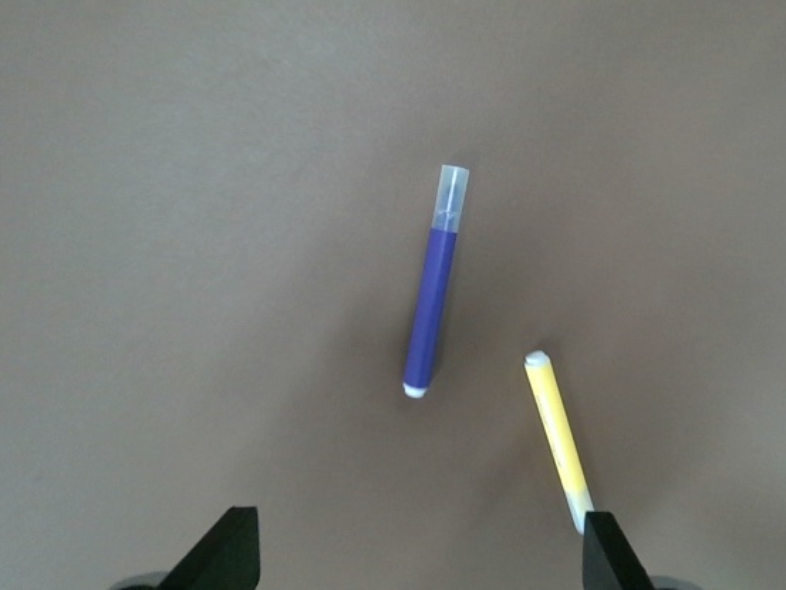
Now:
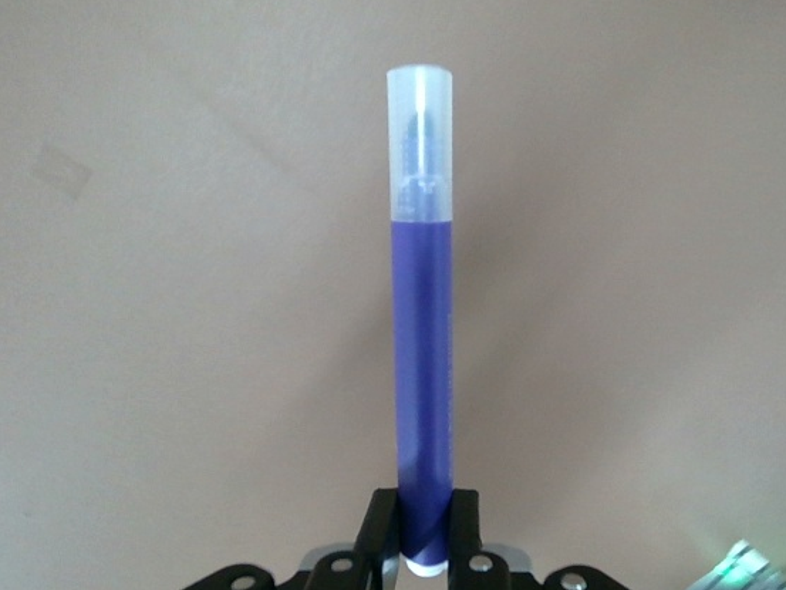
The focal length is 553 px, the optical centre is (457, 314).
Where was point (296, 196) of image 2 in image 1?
[396, 22]
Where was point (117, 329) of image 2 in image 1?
[162, 206]
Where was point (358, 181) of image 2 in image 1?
[474, 3]
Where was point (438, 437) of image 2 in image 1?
moved
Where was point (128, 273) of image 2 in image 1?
[178, 127]
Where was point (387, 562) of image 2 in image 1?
on the gripper
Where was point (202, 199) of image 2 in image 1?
[276, 24]
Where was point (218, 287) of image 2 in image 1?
[296, 147]
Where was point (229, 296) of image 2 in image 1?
[310, 160]
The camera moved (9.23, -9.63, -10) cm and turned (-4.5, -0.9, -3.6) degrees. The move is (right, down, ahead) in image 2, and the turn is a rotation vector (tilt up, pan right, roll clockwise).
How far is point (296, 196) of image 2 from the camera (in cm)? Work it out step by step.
In image 1: (396, 22)
Lens distortion: small
Corrected for the turn = (396, 22) rotated by (4.5, 0.9, 3.6) degrees = (423, -39)
Disparity in y = -39 - 196 = -235 px
Pixels from centre = -39 - 314 = -353 px
Depth = (focal length × move down - pixels from centre × move ahead) / disparity = (553 × (-9.63) - (-353) × (-10)) / (-235) = (-5325.39 - 3530) / (-235) = -8855.39 / (-235) = 37.7 cm
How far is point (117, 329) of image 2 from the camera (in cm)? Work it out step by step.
In image 1: (162, 206)
Lens distortion: small
Corrected for the turn = (162, 206) rotated by (4.5, 0.9, 3.6) degrees = (176, 143)
Disparity in y = 143 - 329 = -186 px
Pixels from centre = 143 - 314 = -171 px
Depth = (focal length × move down - pixels from centre × move ahead) / disparity = (553 × (-9.63) - (-171) × (-10)) / (-186) = (-5325.39 - 1710) / (-186) = -7035.39 / (-186) = 37.8 cm
